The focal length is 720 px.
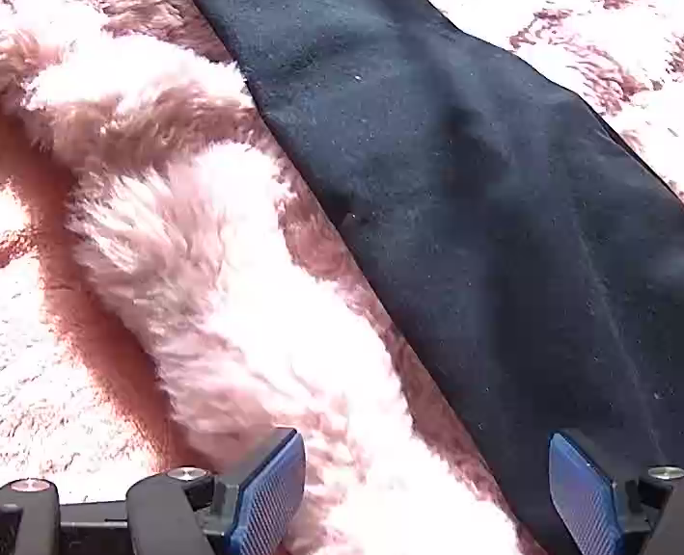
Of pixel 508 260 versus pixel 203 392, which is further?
pixel 508 260

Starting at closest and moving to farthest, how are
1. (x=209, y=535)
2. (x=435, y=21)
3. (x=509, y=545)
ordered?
(x=209, y=535)
(x=509, y=545)
(x=435, y=21)

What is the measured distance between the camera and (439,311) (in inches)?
9.15

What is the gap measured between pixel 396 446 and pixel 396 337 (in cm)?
4.2

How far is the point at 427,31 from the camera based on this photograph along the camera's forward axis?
320 mm

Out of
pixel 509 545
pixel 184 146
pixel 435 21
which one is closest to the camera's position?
pixel 509 545

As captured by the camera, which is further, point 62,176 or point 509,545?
point 62,176

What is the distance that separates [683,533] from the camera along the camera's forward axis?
82mm

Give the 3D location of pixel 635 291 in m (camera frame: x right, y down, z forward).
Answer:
(0.109, 0.005, 0.254)

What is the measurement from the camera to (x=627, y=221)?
26.7cm

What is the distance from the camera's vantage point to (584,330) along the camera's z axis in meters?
0.24

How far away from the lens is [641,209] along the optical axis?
27.1cm

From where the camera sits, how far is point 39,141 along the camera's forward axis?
0.795 ft

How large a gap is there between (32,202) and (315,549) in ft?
0.49

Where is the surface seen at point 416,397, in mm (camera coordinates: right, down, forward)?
(23, 38, 224)

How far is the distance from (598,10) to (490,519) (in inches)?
13.37

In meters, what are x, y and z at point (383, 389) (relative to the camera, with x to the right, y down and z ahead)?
(0.012, 0.033, 0.212)

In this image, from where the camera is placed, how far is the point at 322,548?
18.5 cm

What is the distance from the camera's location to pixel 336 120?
268 millimetres

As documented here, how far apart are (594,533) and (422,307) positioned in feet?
0.42

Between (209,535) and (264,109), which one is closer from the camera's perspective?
(209,535)

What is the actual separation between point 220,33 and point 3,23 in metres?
0.09

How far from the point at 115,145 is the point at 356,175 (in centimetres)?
8.5
